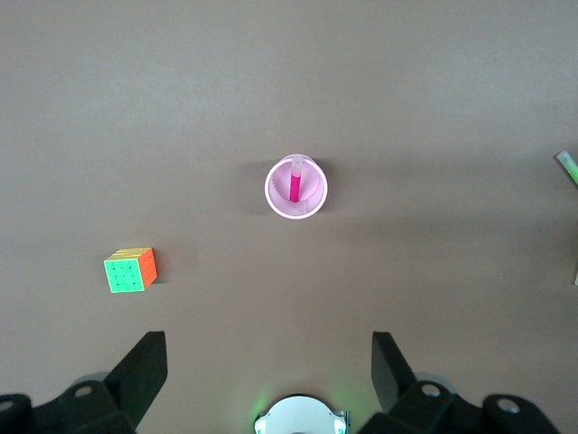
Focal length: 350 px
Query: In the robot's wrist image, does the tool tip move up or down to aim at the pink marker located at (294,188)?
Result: up
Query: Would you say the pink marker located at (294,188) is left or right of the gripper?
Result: right
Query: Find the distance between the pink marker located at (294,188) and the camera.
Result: 0.554 m
